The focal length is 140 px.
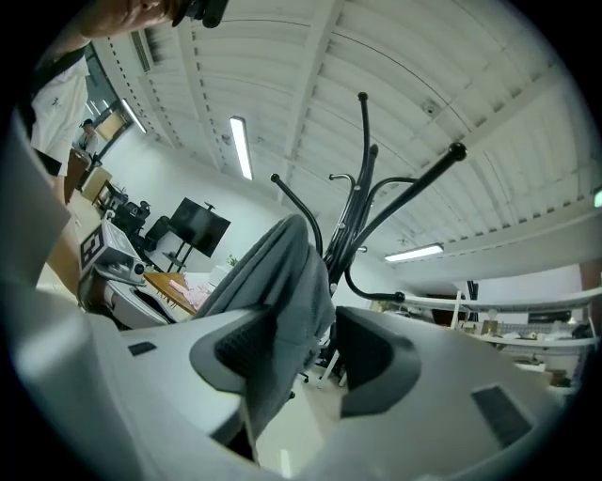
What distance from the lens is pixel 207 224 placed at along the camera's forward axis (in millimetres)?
2205

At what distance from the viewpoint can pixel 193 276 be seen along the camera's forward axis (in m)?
1.487

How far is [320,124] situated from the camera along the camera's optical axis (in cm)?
134.1

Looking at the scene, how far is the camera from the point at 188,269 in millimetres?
2290

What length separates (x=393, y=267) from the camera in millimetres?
3321

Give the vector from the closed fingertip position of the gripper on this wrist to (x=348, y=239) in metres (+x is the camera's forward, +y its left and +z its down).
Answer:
(0.128, -0.085, -0.050)

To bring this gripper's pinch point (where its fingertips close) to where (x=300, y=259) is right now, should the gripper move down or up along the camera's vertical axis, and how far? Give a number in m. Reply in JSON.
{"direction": "up", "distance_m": 0.032}

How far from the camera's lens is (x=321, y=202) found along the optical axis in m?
2.743

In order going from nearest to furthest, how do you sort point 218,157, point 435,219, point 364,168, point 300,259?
point 300,259 → point 364,168 → point 435,219 → point 218,157

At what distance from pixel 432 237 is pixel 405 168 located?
146.5 cm

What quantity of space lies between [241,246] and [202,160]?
259.0 cm

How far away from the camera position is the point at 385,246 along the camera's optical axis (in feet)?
9.883

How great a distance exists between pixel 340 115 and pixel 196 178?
3385 millimetres

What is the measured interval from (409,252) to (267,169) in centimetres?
288.1

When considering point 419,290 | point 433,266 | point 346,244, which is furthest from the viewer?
point 419,290

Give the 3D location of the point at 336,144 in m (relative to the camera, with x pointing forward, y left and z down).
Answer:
(1.496, -0.399, -1.119)

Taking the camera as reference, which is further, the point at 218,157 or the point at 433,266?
the point at 218,157

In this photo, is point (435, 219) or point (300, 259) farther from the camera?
point (435, 219)

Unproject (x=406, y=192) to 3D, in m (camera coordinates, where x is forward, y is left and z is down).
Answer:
(0.153, -0.133, -0.058)

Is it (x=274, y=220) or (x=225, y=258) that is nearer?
(x=225, y=258)

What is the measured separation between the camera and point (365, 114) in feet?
0.750

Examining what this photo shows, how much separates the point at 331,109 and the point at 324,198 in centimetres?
156.6

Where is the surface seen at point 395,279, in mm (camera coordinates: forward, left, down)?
(3232, -2408, 1092)

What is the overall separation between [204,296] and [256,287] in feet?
4.822

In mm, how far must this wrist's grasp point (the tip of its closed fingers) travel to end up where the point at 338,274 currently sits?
127

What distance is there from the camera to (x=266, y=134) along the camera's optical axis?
177.5cm

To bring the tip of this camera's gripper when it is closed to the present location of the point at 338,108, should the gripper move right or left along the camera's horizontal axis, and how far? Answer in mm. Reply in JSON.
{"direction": "right", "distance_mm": 357}
